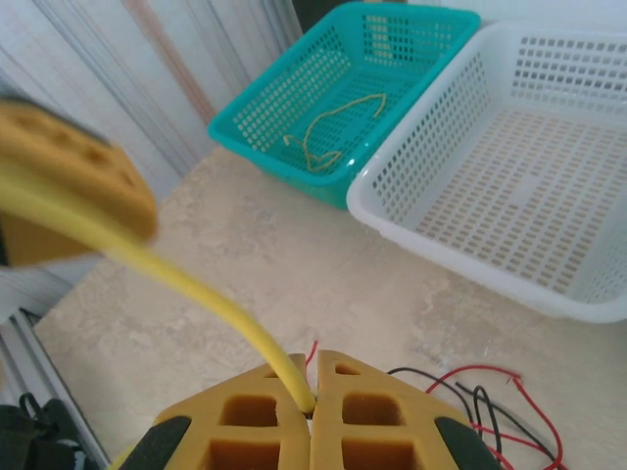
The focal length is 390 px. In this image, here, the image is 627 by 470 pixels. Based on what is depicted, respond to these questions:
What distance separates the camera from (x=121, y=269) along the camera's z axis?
0.62m

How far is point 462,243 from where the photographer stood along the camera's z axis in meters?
0.45

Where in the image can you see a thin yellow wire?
(269, 360)

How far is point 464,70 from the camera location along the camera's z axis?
1.597 ft

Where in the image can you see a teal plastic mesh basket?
[227,135]

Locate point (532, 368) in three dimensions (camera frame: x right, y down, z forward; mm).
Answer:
(208, 128, 359)

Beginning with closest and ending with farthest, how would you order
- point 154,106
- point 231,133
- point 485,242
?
1. point 485,242
2. point 231,133
3. point 154,106

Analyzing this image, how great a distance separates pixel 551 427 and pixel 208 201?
0.54 meters

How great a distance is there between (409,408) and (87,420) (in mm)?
552

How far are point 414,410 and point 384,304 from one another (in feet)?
1.27

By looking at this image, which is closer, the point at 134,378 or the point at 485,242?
the point at 485,242

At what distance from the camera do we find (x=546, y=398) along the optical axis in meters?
0.34

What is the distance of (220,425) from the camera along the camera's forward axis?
2.48 inches

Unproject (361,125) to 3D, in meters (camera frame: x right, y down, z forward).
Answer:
(0.081, -0.171, 0.617)

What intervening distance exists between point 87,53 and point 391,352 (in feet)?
1.98

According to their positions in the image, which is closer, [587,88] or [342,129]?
[587,88]

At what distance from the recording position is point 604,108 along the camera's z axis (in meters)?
0.47

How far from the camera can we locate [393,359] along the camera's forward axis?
1.327ft

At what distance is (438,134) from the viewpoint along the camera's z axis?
1.588 feet
